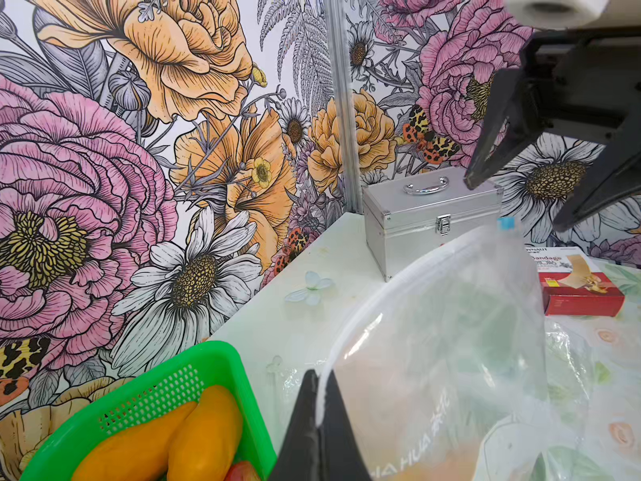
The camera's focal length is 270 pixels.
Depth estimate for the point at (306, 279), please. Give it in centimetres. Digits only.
67.3
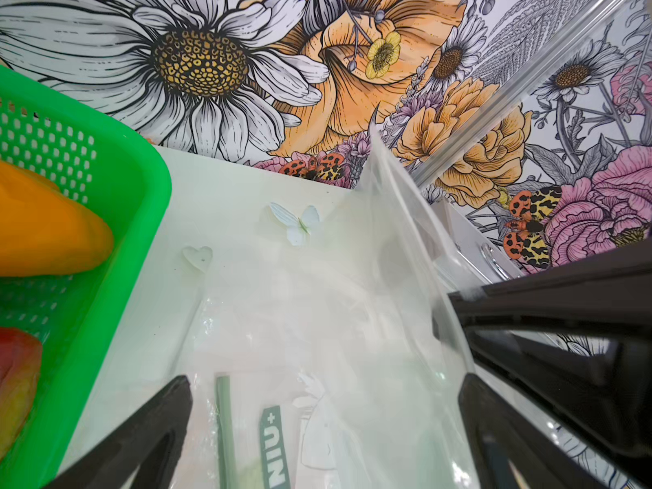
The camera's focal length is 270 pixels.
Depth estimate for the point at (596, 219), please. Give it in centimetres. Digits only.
49.7
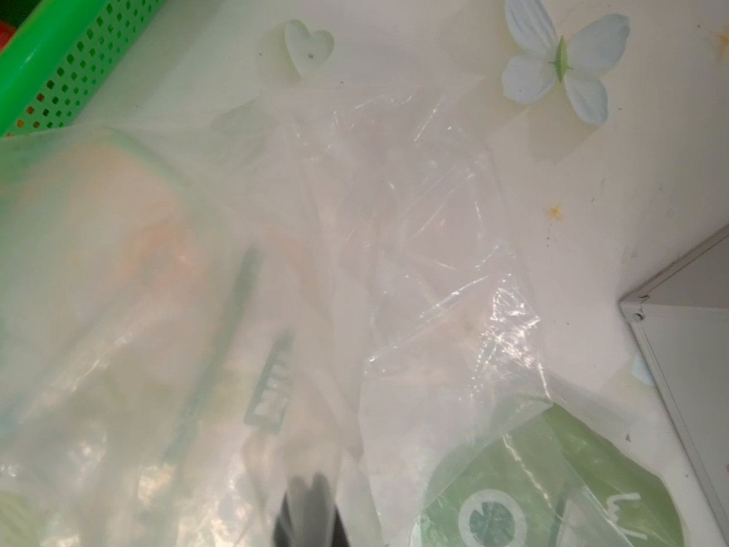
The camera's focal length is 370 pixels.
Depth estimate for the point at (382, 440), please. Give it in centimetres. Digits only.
26.2
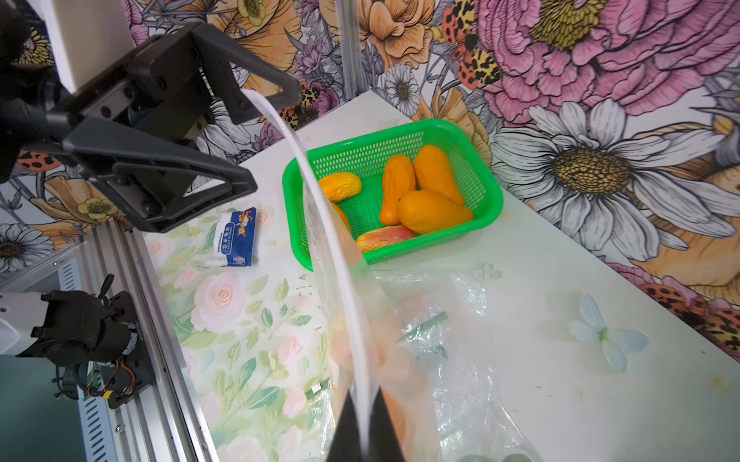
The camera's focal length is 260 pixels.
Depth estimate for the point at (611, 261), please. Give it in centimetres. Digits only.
47.8
